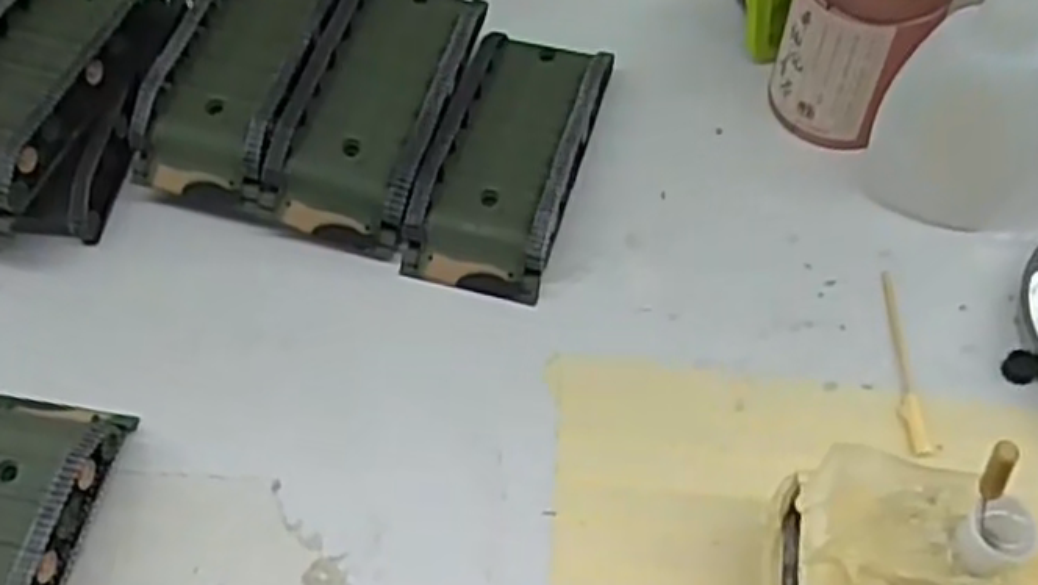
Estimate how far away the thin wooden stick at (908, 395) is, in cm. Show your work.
Opposite edges: (881, 272), (929, 455)
Physical size ~ 5.3 cm
Size in pixels = sqrt((929 - 881)**2 + (455 - 272)**2) = 189 px
Focal length ~ 1000 px
Depth = focal length * physical size / size in pixels = 1000 * 5.3 / 189 = 28.0 cm
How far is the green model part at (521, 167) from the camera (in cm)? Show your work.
Opposite edges: (538, 44), (459, 287)
Physical size ~ 8.1 cm
Size in pixels = sqrt((538 - 459)**2 + (287 - 44)**2) = 256 px
Depth = focal length * physical size / size in pixels = 1000 * 8.1 / 256 = 31.6 cm
